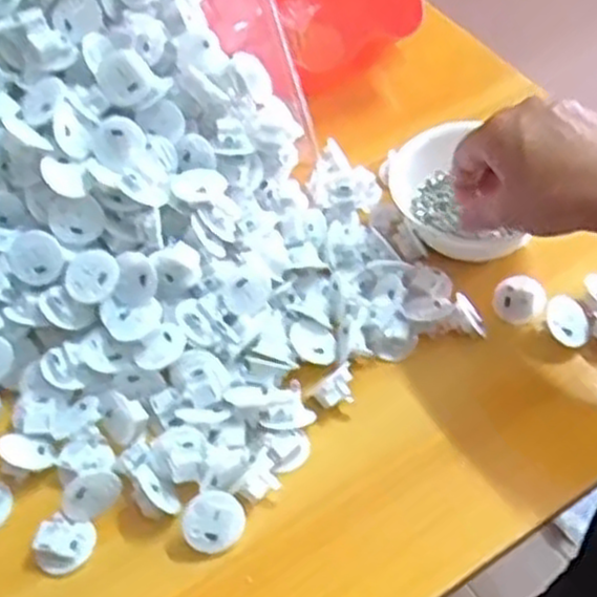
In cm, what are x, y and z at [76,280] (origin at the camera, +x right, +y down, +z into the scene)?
(-13.4, -1.1, 50.3)

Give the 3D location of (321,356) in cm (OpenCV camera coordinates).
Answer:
(1.5, 3.6, 51.3)

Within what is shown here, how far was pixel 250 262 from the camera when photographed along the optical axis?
529mm

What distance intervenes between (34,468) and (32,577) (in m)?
0.061

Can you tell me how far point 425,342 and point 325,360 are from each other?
0.067 m

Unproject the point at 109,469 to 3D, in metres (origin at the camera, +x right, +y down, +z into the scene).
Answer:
(-0.107, 0.098, 0.475)

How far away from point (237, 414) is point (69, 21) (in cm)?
27.3

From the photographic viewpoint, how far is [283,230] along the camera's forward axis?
559 mm

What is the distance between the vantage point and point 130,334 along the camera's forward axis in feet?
1.647

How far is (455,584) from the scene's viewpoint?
0.446 m

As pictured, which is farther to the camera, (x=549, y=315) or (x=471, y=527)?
(x=549, y=315)

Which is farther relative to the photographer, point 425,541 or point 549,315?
point 549,315

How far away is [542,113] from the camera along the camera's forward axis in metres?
0.455

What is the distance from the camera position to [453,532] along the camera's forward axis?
1.515 ft

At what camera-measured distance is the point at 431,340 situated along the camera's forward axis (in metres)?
0.525

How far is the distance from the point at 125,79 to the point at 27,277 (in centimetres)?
13.7

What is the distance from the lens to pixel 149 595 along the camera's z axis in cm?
44.4

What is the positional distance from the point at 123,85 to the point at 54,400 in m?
0.199

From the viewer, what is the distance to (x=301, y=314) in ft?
1.737

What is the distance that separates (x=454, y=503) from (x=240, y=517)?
0.124 metres

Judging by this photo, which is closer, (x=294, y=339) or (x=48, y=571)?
(x=48, y=571)
